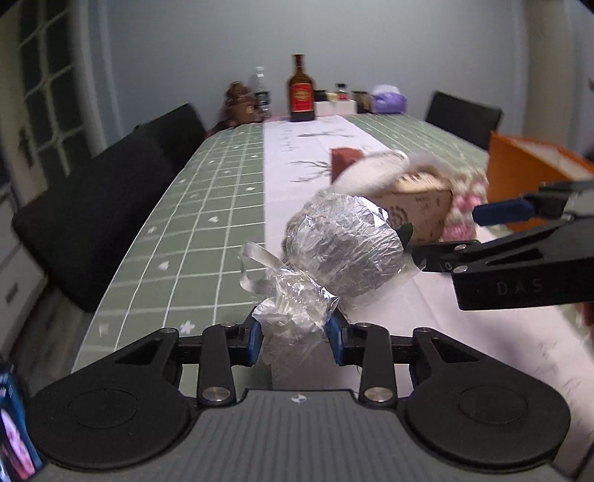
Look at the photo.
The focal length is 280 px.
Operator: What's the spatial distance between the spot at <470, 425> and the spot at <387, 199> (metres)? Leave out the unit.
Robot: 0.234
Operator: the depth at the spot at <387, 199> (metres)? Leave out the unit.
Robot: 0.254
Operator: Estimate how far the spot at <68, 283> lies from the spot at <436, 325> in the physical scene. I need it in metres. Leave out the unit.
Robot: 0.380
